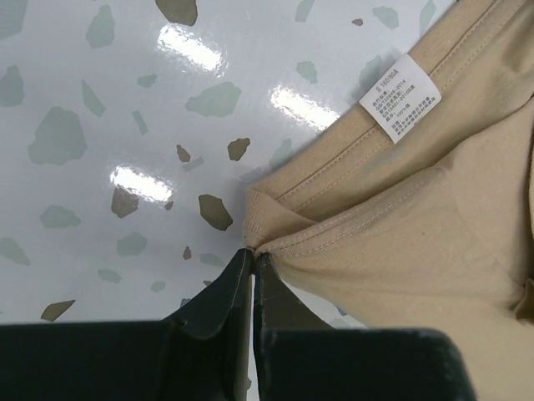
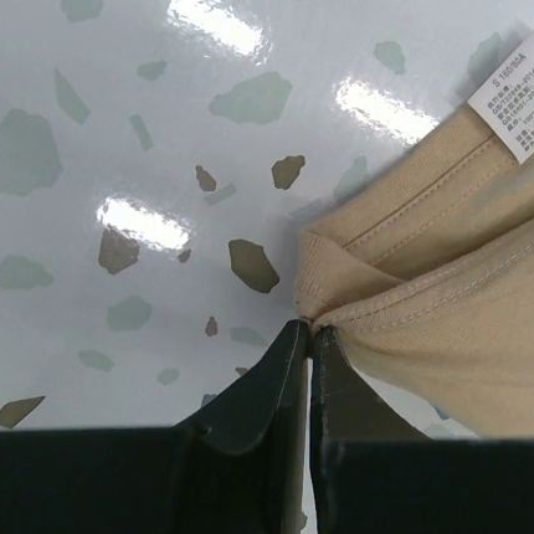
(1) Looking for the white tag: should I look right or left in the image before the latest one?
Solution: Right.
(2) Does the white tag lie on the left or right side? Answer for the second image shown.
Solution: Right.
